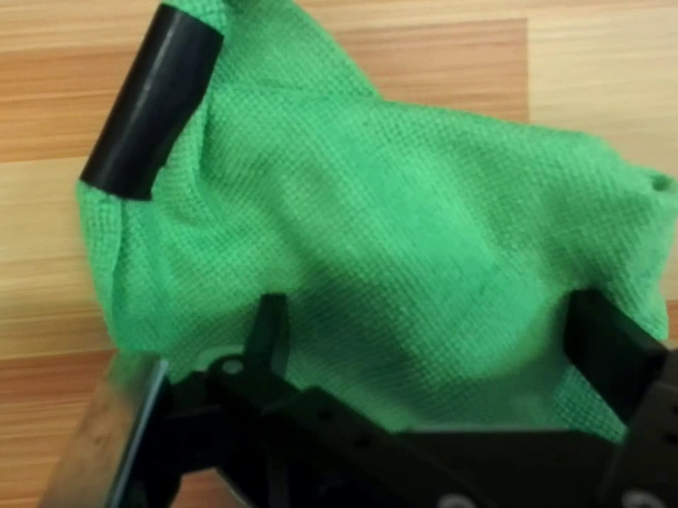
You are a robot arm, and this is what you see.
Find a blurred metallic strip and give the pixel.
(114, 431)
